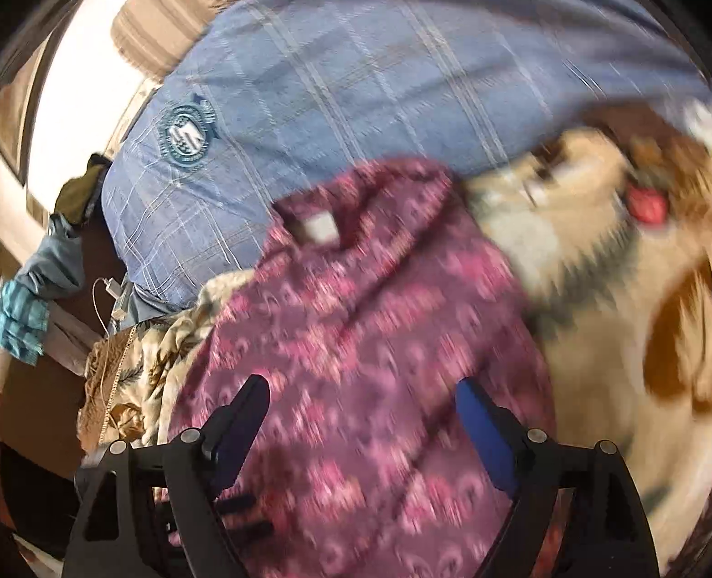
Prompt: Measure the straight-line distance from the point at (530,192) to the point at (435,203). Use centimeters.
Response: 10.5

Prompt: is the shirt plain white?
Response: No, it's patterned

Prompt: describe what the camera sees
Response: A maroon floral shirt lies on a beige patterned blanket in front of a large blue plaid cushion or pillow, with two dark gripper fingers reaching in from the bottom.

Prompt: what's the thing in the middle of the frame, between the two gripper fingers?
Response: A floral shirt

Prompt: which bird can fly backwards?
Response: The hummingbird

